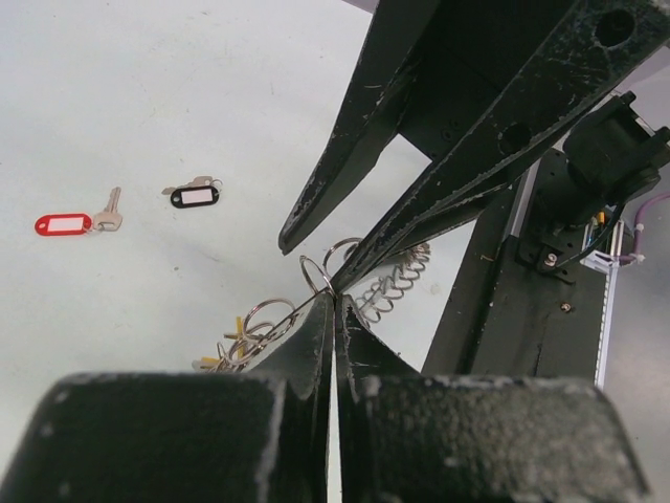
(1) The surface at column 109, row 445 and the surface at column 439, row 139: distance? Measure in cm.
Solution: 16.7 cm
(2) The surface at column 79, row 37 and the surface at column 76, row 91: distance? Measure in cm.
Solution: 9.9 cm
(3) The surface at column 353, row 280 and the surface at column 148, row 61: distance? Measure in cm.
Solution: 50.7 cm
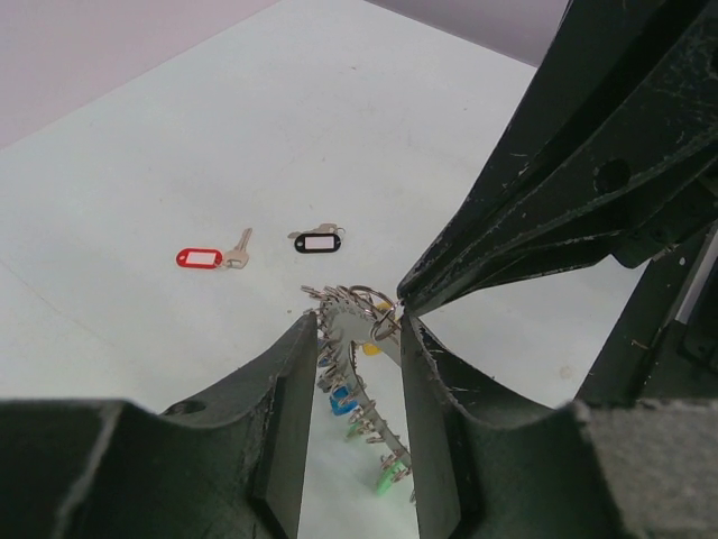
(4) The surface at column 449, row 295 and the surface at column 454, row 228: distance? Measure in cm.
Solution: 2.7 cm
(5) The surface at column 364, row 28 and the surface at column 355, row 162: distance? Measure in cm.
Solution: 30.8 cm
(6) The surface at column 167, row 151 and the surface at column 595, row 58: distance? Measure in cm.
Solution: 53.8 cm
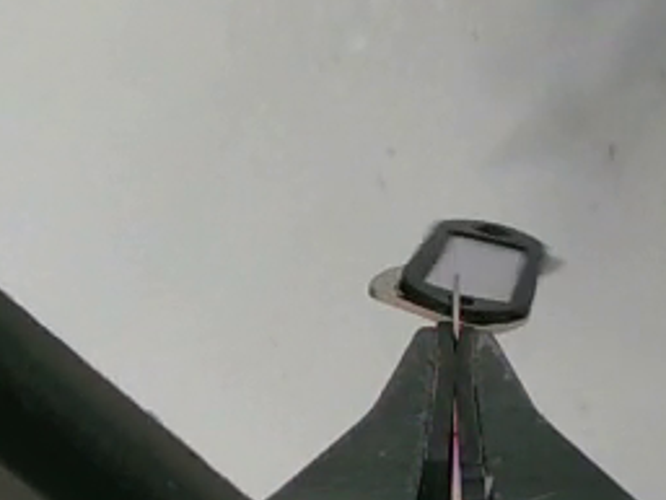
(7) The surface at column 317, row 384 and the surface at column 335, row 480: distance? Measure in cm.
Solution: 17.7 cm
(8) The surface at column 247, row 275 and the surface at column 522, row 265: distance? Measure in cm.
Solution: 10.0 cm
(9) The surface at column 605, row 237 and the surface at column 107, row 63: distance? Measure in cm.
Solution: 12.4 cm
